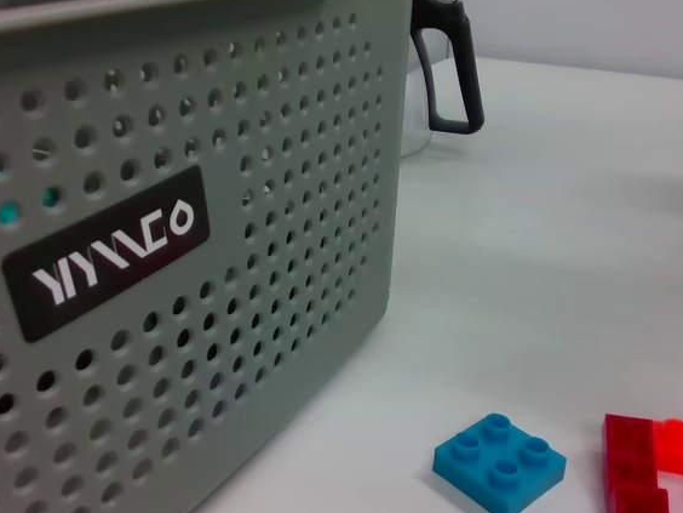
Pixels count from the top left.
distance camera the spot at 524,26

856 mm.

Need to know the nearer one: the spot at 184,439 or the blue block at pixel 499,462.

The spot at 184,439.

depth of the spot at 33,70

143 mm.

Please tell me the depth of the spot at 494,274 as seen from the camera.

387 mm.

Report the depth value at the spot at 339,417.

280 mm.

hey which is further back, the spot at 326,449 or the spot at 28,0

The spot at 28,0.

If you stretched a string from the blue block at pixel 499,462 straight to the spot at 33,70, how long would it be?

183 mm.

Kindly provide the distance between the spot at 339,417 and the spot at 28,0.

280 mm.

